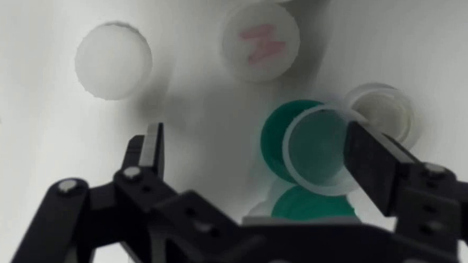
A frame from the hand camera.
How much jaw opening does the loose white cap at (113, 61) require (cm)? about 4 centimeters
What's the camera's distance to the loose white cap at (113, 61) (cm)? about 19 centimeters
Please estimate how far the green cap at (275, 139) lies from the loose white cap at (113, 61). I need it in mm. about 91 millimeters
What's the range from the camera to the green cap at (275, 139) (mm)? about 178 millimeters
